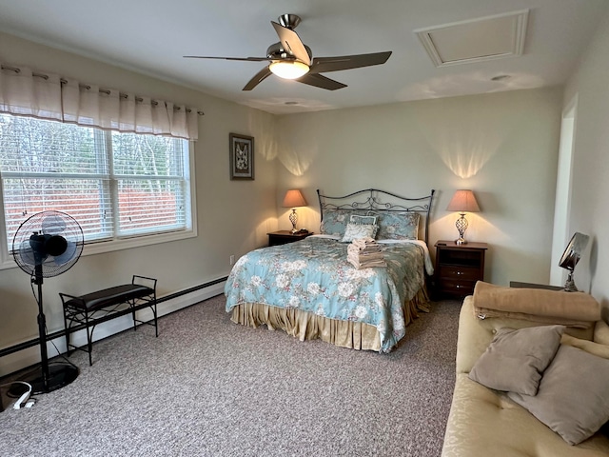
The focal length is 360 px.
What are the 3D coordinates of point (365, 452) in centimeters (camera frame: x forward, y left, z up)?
(187, -32, -117)

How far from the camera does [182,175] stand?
416 cm

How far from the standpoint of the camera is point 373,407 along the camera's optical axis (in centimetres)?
225

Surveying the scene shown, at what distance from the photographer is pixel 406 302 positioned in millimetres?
3432

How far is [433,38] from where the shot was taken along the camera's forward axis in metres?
2.73

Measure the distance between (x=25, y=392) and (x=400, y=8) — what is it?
354cm

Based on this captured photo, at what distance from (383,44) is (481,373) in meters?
2.47

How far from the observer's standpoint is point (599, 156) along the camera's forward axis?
2.25m

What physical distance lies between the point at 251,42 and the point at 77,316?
278 centimetres

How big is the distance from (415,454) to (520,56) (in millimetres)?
3198

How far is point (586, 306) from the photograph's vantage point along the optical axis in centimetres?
178

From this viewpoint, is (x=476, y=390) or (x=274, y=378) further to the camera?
(x=274, y=378)

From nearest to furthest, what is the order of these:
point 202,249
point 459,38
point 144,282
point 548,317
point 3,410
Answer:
1. point 548,317
2. point 3,410
3. point 459,38
4. point 144,282
5. point 202,249

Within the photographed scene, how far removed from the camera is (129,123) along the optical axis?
11.2 feet

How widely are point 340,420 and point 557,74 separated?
3832 millimetres

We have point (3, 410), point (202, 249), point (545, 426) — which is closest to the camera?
point (545, 426)

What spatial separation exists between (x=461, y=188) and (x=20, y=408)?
4763 mm

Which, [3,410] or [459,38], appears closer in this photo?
[3,410]

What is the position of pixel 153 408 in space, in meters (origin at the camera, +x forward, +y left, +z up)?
(2.25, 0.95, -1.13)

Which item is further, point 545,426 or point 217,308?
point 217,308

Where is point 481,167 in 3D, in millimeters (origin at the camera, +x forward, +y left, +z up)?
(4453, -2209, 764)

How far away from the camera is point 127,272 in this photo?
11.7ft

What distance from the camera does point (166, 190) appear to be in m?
3.99
